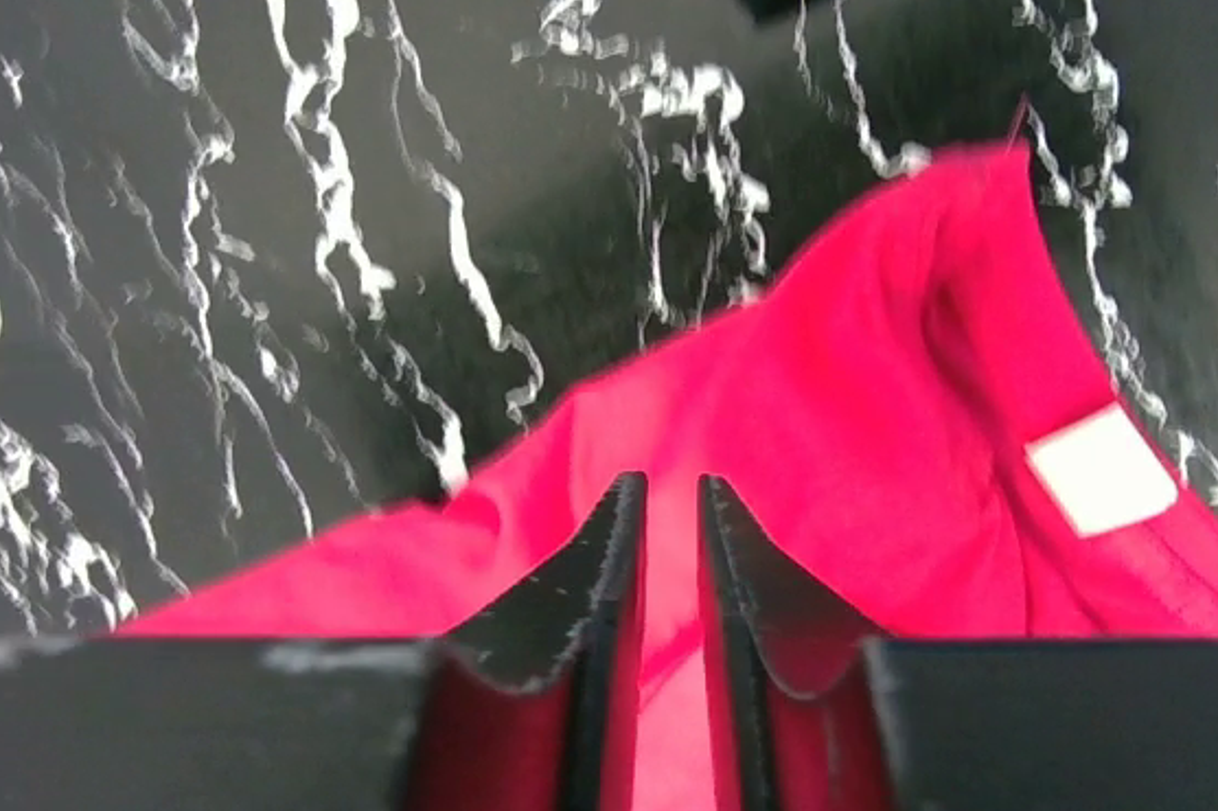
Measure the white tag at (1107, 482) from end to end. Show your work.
Real size ≈ 2.9 cm
Edges: (1071, 427), (1134, 522)
Apparent size = sqrt((1134 - 1071)^2 + (522 - 427)^2) = 114 px
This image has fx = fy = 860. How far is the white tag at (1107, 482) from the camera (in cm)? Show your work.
Distance = focal length * real size / apparent size = 860 * 2.9 / 114 = 21.9 cm
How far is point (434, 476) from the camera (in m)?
0.298
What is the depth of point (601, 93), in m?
0.264
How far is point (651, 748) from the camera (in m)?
0.260
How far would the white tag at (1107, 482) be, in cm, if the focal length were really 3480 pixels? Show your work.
Distance = focal length * real size / apparent size = 3480 * 2.9 / 114 = 88.5 cm
